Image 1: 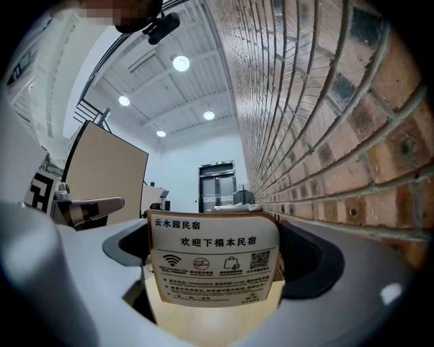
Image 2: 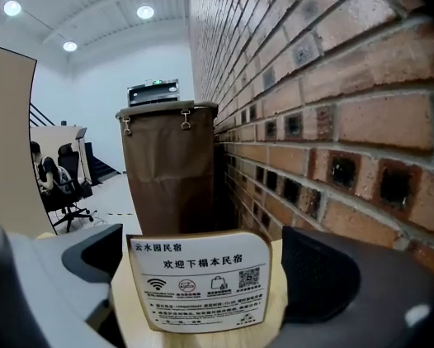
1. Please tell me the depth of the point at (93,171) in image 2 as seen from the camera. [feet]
8.4 ft
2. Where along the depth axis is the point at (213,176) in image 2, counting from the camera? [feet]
1.6 ft
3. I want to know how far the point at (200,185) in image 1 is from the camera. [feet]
17.5 ft
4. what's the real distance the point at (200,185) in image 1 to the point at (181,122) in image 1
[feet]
13.7 ft
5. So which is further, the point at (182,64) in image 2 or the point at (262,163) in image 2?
the point at (182,64) in image 2
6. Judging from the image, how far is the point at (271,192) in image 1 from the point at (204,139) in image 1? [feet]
19.4 ft
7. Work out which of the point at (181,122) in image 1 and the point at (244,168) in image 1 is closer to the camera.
the point at (244,168) in image 1
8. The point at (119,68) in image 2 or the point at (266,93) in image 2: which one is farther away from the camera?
the point at (119,68) in image 2
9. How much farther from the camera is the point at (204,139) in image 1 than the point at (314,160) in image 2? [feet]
19.4 ft
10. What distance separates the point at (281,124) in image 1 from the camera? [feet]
1.1 ft
